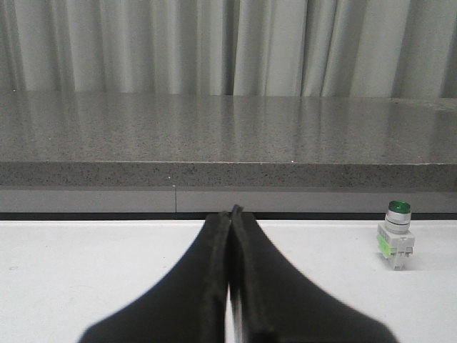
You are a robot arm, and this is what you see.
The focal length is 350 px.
length of the green-capped white pushbutton switch @ [395, 239] (inches): 3.3
